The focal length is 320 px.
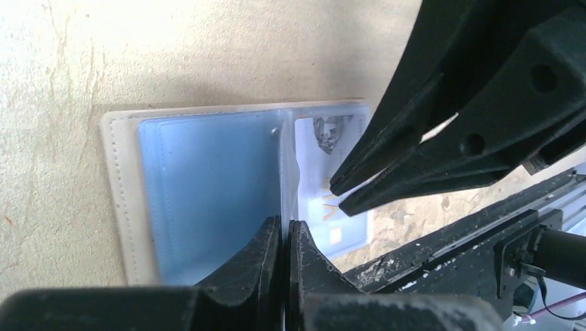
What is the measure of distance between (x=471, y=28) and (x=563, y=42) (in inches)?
1.26

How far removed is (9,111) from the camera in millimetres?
119

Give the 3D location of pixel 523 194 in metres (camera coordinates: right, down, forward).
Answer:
(0.300, 0.038, 0.406)

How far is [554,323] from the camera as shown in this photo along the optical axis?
521 mm

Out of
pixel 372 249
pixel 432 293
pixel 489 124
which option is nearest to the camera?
pixel 489 124

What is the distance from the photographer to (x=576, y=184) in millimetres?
539

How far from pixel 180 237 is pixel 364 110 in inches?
5.28

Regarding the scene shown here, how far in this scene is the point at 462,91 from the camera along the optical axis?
13.6 centimetres

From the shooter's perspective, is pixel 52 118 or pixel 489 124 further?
pixel 52 118

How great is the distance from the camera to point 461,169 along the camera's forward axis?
14.0 centimetres

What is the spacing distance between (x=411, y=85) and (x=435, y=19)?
0.025 metres

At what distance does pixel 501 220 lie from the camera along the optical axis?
0.376m

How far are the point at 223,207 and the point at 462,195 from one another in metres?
0.251

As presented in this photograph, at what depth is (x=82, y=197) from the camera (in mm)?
134

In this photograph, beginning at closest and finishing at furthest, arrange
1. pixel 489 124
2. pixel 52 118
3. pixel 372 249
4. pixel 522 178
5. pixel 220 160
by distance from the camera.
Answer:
1. pixel 489 124
2. pixel 52 118
3. pixel 220 160
4. pixel 372 249
5. pixel 522 178

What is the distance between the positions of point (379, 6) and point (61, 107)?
0.194 m

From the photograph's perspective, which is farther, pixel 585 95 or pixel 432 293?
pixel 432 293

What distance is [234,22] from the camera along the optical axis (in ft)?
0.533

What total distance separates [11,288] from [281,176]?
120 millimetres

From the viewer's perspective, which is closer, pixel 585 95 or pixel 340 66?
pixel 585 95

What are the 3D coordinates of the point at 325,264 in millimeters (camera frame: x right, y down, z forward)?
(9, 28, 89)

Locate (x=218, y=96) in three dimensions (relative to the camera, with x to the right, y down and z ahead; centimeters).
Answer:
(-3.7, -3.4, 16.2)

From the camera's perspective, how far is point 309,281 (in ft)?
0.251
